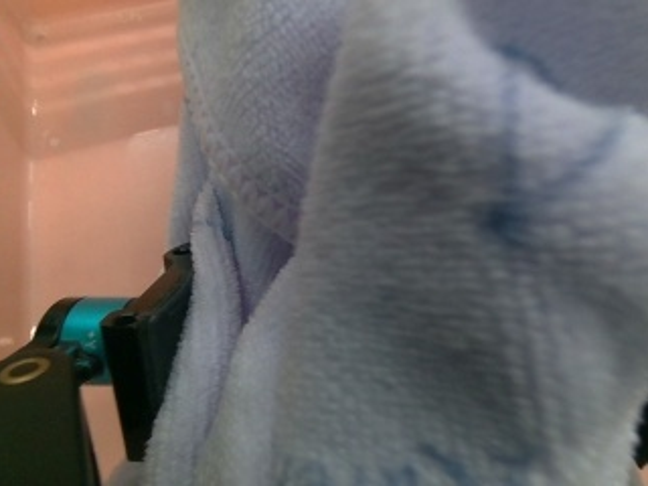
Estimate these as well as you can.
The basket wall at pixel 86,100 has a depth from the camera of 0.195 m.
The vector from the point at 7,410 to the point at 614,53 has a length of 0.097 m.
Between the point at 110,169 and the fleecy cloth at pixel 440,282, the one that lies farther from the camera is the point at 110,169.
The point at 41,302 and the point at 7,410 differ in depth, and the closer of them is the point at 7,410.
